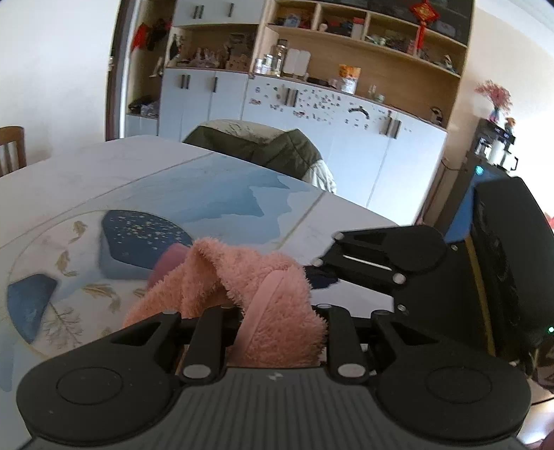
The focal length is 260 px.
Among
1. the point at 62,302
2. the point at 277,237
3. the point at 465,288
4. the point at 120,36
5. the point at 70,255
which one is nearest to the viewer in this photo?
the point at 465,288

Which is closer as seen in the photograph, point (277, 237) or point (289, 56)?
point (277, 237)

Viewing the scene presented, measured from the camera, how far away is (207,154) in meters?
0.606

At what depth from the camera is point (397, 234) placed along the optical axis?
0.182 metres

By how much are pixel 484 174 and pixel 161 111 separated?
2764mm

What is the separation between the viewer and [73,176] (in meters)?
0.391

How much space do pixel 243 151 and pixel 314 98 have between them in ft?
4.197

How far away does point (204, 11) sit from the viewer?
5.363 ft

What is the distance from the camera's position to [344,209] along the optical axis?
486 mm

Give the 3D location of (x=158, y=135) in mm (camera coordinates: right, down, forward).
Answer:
(-1130, -868, 2268)

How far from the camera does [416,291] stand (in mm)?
144

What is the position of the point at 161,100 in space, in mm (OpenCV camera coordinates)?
(-1070, -1171, 2116)

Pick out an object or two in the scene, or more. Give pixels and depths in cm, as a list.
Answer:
- blue printed mat (214,200): 41.1 cm
- table (101,179): 40.3 cm
- green coat (263,148): 74.3 cm

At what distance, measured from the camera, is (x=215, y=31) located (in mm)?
1905

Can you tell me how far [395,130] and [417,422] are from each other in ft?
6.361

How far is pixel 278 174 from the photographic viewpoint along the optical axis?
57.1 cm

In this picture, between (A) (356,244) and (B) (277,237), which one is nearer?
(A) (356,244)
